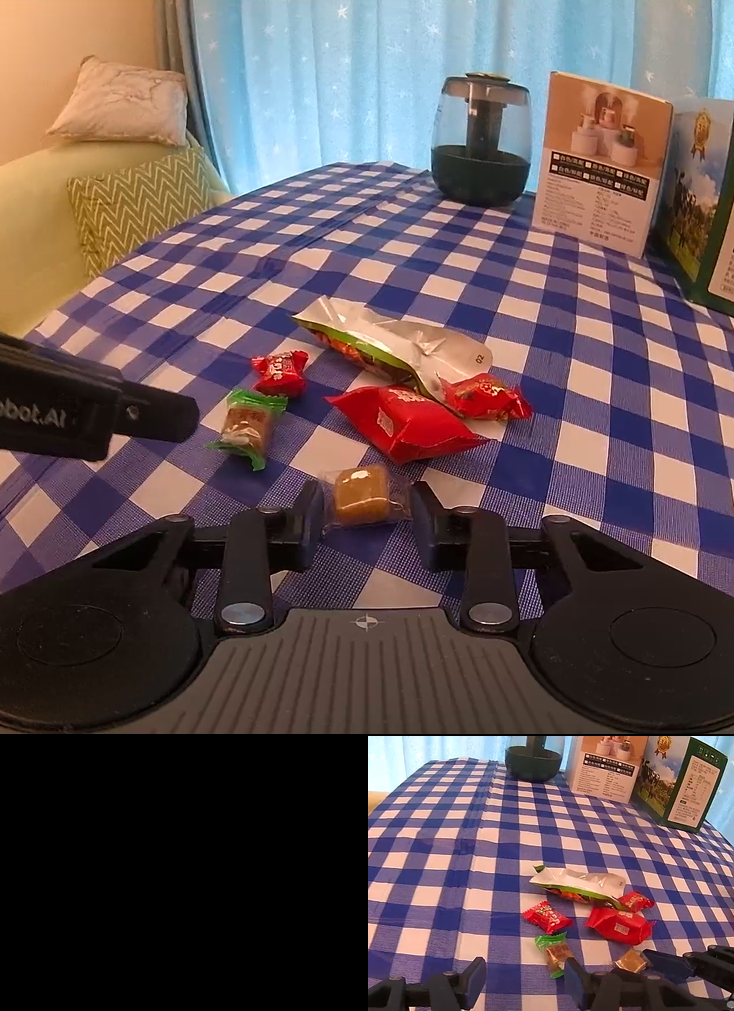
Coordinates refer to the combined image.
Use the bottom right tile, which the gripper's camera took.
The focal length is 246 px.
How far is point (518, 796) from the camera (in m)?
0.414
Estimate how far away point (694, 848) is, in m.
0.385
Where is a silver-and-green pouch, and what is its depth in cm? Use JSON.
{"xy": [579, 884], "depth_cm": 24.7}
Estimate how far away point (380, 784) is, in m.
0.867
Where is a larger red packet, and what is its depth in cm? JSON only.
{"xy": [621, 925], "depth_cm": 21.3}
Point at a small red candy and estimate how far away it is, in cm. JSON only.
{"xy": [548, 916], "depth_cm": 21.8}
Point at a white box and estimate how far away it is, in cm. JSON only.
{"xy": [608, 773], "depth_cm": 43.3}
